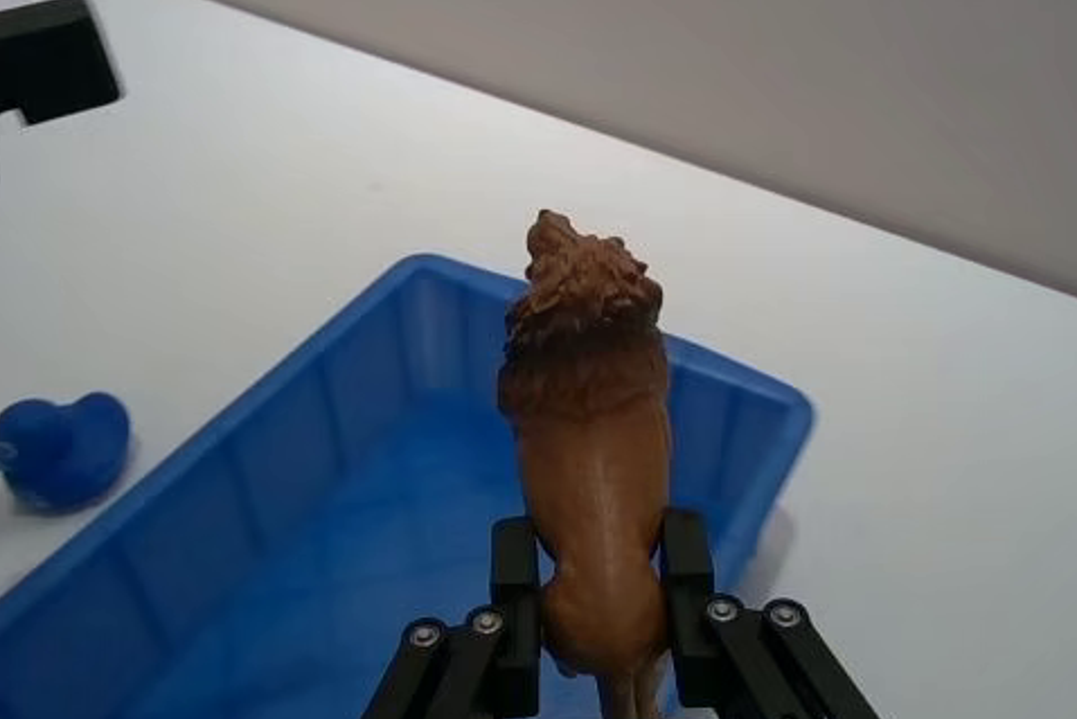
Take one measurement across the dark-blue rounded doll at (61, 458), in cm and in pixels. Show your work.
Actual size: about 4.6 cm
Opposite edges: (56, 403), (67, 513)
Apparent size = sqrt((67 - 56)^2 + (513 - 403)^2) = 111 px
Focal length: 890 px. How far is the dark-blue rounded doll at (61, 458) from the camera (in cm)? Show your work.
Distance = focal length * actual size / apparent size = 890 * 4.6 / 111 = 36.9 cm
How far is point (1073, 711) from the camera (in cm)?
30.6
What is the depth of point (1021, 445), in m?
0.402
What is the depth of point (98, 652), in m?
0.276
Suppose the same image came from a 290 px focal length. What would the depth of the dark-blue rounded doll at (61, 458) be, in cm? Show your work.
Distance = focal length * actual size / apparent size = 290 * 4.6 / 111 = 12.0 cm
